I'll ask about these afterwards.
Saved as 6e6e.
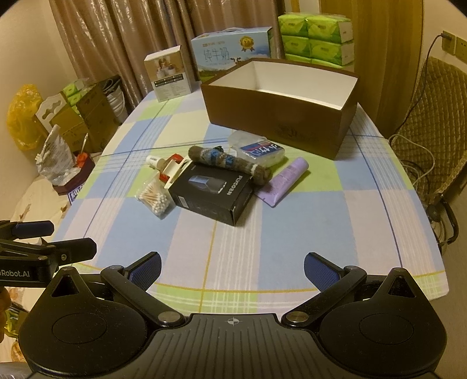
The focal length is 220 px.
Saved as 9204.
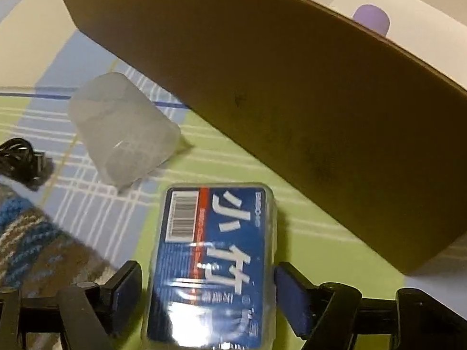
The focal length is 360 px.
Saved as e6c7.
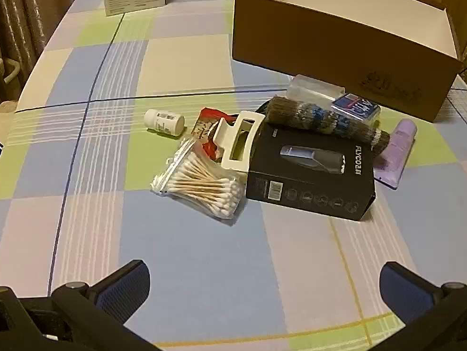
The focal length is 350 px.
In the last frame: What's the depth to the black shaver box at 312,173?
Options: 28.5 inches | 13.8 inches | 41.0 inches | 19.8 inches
13.8 inches
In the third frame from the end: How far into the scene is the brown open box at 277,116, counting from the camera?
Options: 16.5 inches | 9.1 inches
16.5 inches
